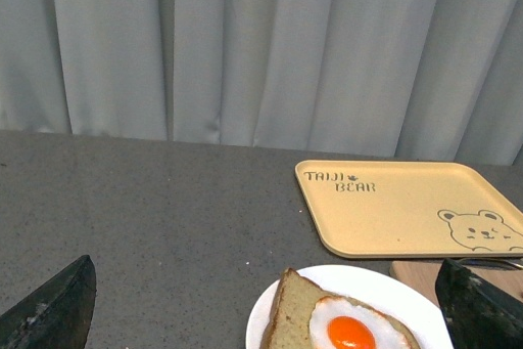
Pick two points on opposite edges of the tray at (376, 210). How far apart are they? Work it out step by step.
True size: about 31.9 cm
Opposite edges: (309, 208), (520, 212)
Size in the image = sqrt((520 - 309)^2 + (212 - 208)^2) = 211 px
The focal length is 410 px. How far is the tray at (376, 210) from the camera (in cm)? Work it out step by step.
Depth = focal length * true size / size in the image = 410 * 31.9 / 211 = 62.0 cm
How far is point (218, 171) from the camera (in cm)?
66.8
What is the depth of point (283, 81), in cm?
65.7
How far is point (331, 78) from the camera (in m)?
0.661
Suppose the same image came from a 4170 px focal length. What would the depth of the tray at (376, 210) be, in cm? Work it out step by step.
Depth = focal length * true size / size in the image = 4170 * 31.9 / 211 = 630.4 cm
